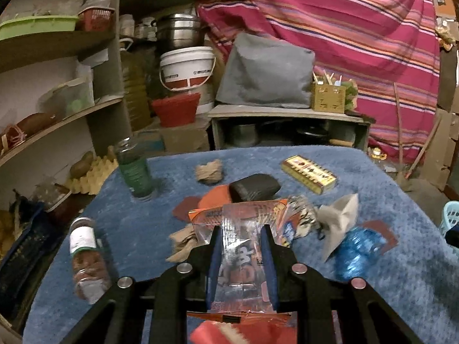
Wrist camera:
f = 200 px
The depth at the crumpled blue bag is 19 cm.
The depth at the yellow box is 38 cm.
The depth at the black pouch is 30 cm.
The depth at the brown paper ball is 39 cm.
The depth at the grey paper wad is 21 cm.
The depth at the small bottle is 18 cm.
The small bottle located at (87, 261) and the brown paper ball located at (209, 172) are 28 cm apart.
